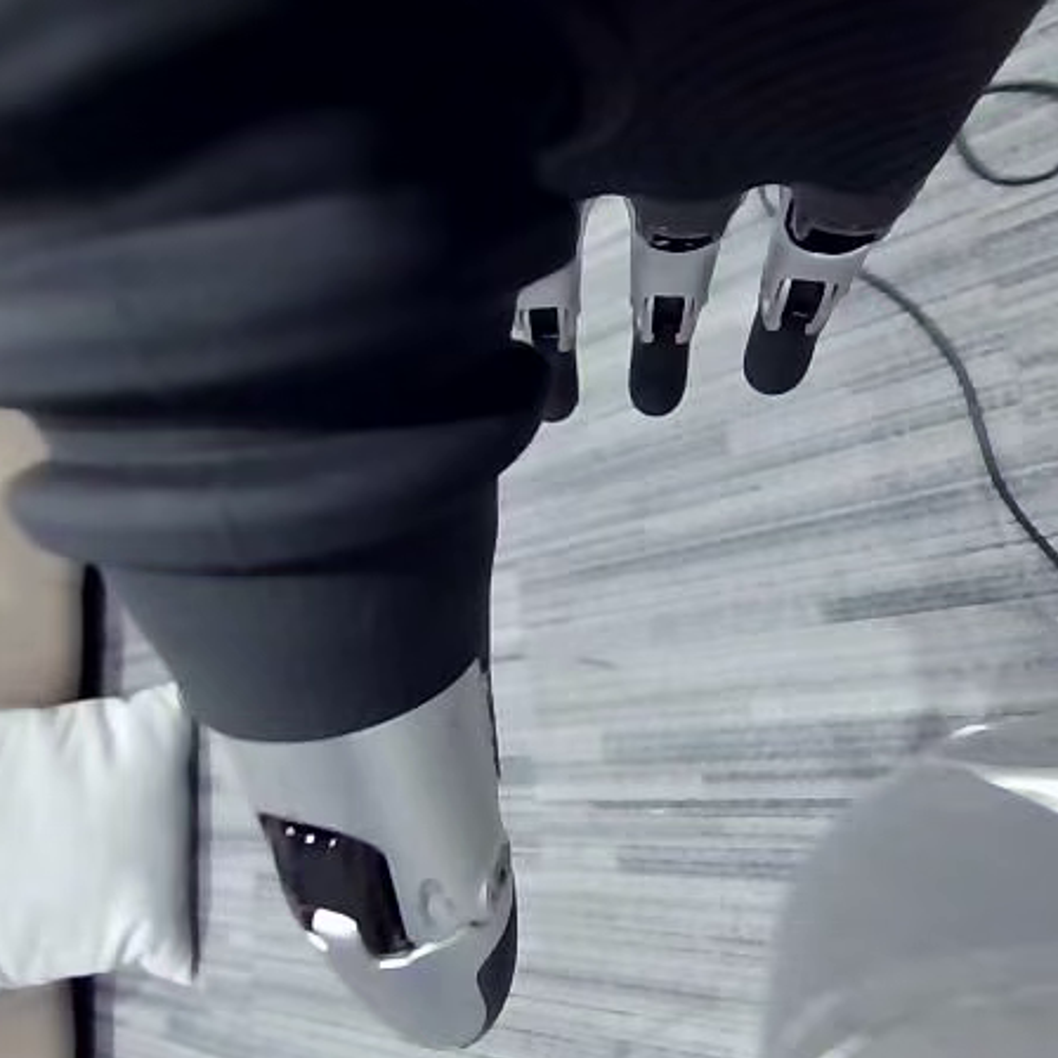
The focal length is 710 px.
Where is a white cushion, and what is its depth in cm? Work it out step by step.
Pixel: (31, 856)
Edges: (8, 711), (23, 986)
Size in the image = sqrt((23 - 8)^2 + (986 - 711)^2) = 275 px
Actual size ≈ 35.1 cm
Distance from the camera = focal length * actual size / size in the image = 710 * 35.1 / 275 = 90.6 cm
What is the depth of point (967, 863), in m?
0.190
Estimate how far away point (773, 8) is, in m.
0.055
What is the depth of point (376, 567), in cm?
6.1
